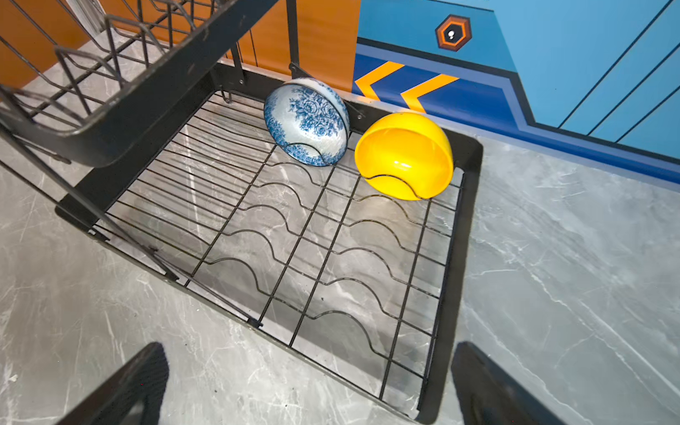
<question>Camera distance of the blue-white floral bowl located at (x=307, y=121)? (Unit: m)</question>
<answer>Roughly 0.391m.</answer>
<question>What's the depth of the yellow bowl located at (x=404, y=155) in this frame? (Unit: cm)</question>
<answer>Roughly 36.0cm.</answer>
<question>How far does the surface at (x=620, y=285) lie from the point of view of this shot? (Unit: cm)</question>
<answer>Roughly 34.8cm.</answer>
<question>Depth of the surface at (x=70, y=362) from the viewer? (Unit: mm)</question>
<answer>Roughly 270mm.</answer>
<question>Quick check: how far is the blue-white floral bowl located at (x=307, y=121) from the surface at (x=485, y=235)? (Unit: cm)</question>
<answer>Roughly 27.0cm.</answer>
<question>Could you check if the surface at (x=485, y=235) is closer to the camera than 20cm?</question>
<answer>No.</answer>
